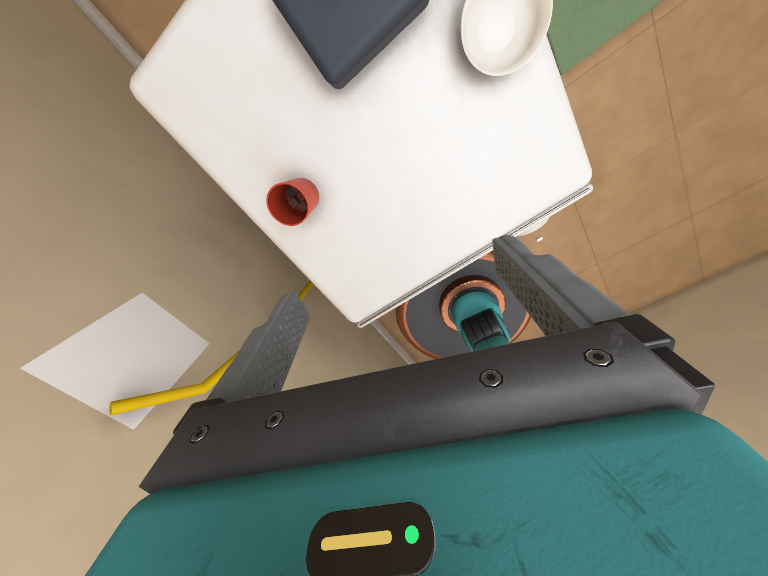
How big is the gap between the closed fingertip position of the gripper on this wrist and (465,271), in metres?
0.959

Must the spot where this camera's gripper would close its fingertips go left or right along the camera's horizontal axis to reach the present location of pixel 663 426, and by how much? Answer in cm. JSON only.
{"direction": "right", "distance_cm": 3.6}

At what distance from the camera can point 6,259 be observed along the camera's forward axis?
488mm

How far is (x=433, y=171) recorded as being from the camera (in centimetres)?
49.8

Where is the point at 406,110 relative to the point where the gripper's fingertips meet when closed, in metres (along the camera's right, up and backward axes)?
(0.033, 0.295, -0.300)

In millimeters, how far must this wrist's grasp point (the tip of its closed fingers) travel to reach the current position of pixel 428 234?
426

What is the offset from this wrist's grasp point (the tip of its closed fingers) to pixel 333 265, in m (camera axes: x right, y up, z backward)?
(-0.117, 0.046, -0.443)

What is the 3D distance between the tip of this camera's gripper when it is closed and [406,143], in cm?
41.2

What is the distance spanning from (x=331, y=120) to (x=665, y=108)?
1538 millimetres

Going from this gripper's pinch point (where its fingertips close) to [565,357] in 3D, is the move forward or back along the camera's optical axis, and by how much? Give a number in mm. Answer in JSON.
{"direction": "back", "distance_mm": 97}

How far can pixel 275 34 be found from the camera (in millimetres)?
409

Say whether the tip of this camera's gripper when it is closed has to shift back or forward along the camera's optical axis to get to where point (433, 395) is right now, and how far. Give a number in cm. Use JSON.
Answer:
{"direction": "back", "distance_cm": 9.6}

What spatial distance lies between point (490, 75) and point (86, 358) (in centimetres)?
87.3

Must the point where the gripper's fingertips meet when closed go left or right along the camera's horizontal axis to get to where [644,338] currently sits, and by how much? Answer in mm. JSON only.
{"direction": "right", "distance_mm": 58}

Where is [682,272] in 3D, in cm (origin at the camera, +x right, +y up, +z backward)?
(167.9, 8.7, -151.3)

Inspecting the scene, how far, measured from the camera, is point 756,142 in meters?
1.200

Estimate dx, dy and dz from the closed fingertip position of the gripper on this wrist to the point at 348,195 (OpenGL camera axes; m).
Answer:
(-0.074, 0.176, -0.369)

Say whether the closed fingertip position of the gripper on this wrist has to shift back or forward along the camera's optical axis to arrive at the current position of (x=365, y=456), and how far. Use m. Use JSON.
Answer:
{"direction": "back", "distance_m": 0.100}

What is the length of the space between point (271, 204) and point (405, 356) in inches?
59.13

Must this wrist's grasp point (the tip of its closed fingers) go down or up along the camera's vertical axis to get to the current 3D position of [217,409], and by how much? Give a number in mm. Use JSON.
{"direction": "down", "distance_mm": 37}
